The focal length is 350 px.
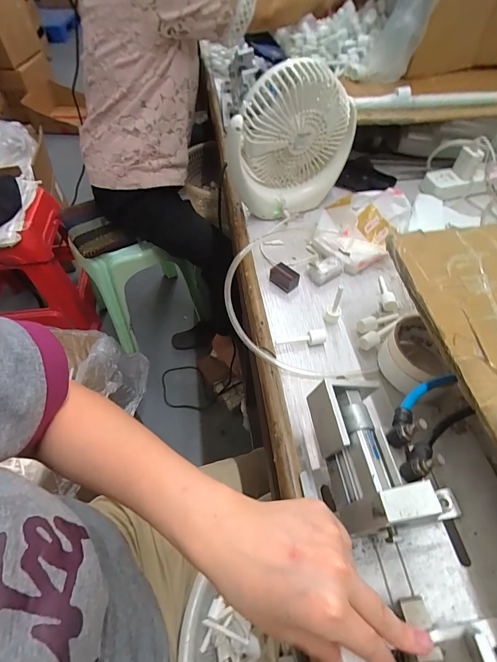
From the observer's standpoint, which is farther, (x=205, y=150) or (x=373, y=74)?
(x=205, y=150)

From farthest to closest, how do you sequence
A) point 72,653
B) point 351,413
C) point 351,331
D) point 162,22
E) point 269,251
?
point 162,22
point 269,251
point 351,331
point 351,413
point 72,653

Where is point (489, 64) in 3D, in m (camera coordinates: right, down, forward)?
(0.495, -0.546, 0.716)

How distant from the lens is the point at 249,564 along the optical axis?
0.671 feet

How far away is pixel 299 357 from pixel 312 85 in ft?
1.191

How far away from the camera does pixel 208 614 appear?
17.37 inches

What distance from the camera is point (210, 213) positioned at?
41.49 inches

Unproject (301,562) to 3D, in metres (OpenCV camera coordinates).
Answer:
(0.031, 0.133, 0.200)

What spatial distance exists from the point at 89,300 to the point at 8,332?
46.60 inches

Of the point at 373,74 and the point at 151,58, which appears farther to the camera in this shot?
the point at 151,58

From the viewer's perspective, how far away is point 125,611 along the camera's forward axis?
299 millimetres

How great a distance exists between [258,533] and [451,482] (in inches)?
7.22

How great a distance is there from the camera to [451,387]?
15.34 inches

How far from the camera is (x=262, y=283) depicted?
512 mm

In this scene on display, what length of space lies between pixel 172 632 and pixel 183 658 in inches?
1.08

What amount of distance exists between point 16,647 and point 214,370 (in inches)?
40.77

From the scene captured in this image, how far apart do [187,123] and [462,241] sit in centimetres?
72.4

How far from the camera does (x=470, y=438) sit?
0.312 meters

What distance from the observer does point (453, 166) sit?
63.9 centimetres

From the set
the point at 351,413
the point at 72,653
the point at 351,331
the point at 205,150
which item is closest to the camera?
the point at 72,653

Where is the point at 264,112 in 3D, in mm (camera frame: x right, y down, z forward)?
(22, -309, 495)

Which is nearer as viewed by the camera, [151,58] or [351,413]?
[351,413]

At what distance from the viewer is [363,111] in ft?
1.847
